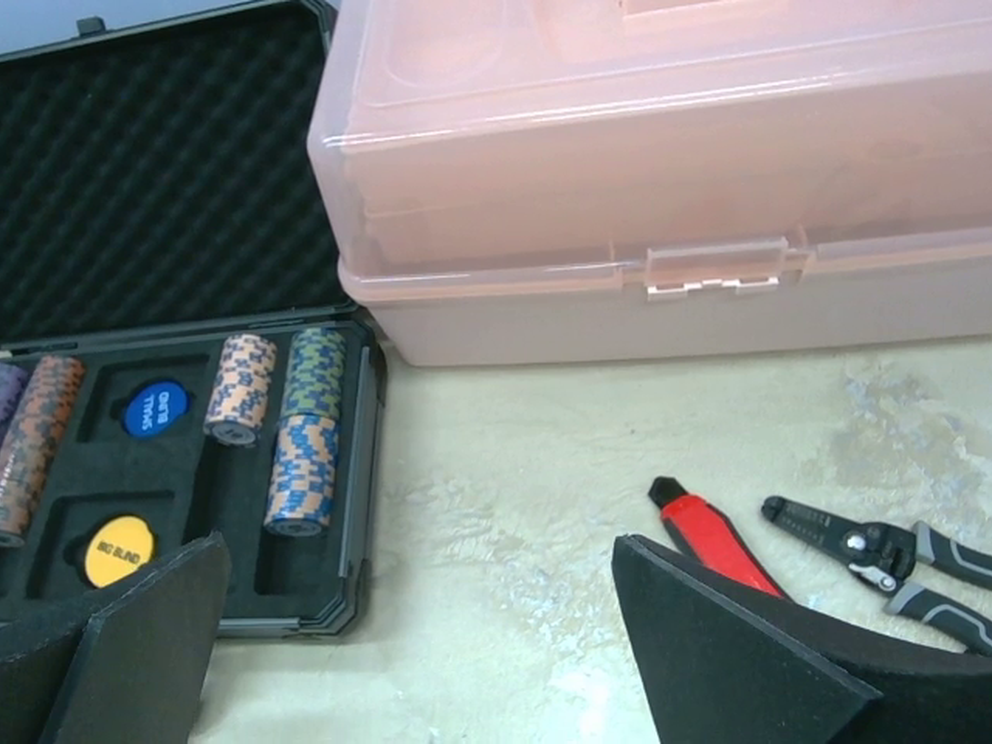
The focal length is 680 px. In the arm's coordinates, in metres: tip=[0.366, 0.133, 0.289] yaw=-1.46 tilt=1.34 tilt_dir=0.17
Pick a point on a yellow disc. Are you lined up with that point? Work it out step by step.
Yellow disc: at (120, 551)
Where the gripper would land if lowered straight down: (540, 723)
Offset right in the picture ≈ -0.260 m
Offset up in the picture ≈ 0.105 m
Picture right, in the arm's axes = (cos(yaw), sin(yaw)) = (cos(-1.46), sin(-1.46)) = (0.111, -0.994)
Picture up, in the arm's axes = (-sin(yaw), cos(yaw)) = (0.994, 0.111)
Move = offset right × picture right + offset up × picture up = -0.260 × (0.111, -0.994) + 0.105 × (0.994, 0.111) = (0.076, 0.270) m
Goal = tip + move = (0.366, 0.133) + (0.076, 0.270) = (0.442, 0.403) m
Length of the move = √(0.076² + 0.270²) = 0.280 m
Lined up (within 0.02 m)? 0.280 ≥ 0.02, so no
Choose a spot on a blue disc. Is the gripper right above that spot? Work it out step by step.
Blue disc: at (160, 403)
Where the gripper would land if lowered straight down: (540, 723)
Offset right in the picture ≈ -0.255 m
Offset up in the picture ≈ 0.216 m
Picture right, in the arm's axes = (cos(yaw), sin(yaw)) = (cos(-1.46), sin(-1.46)) = (0.111, -0.994)
Picture up, in the arm's axes = (-sin(yaw), cos(yaw)) = (0.994, 0.111)
Move = offset right × picture right + offset up × picture up = -0.255 × (0.111, -0.994) + 0.216 × (0.994, 0.111) = (0.186, 0.277) m
Goal = tip + move = (0.366, 0.133) + (0.186, 0.277) = (0.552, 0.410) m
Length of the move = √(0.186² + 0.277²) = 0.334 m
Lined up (within 0.02 m)? 0.334 ≥ 0.02, so no
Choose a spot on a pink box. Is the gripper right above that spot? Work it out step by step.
Pink box: at (634, 179)
Where the gripper would land if lowered straight down: (540, 723)
Offset right in the picture ≈ 0.086 m
Offset up in the picture ≈ 0.220 m
Picture right, in the arm's axes = (cos(yaw), sin(yaw)) = (cos(-1.46), sin(-1.46)) = (0.111, -0.994)
Picture up, in the arm's axes = (-sin(yaw), cos(yaw)) = (0.994, 0.111)
Move = offset right × picture right + offset up × picture up = 0.086 × (0.111, -0.994) + 0.220 × (0.994, 0.111) = (0.228, -0.061) m
Goal = tip + move = (0.366, 0.133) + (0.228, -0.061) = (0.594, 0.072) m
Length of the move = √(0.228² + (-0.061)²) = 0.236 m
Lined up (within 0.02 m)? 0.236 ≥ 0.02, so no
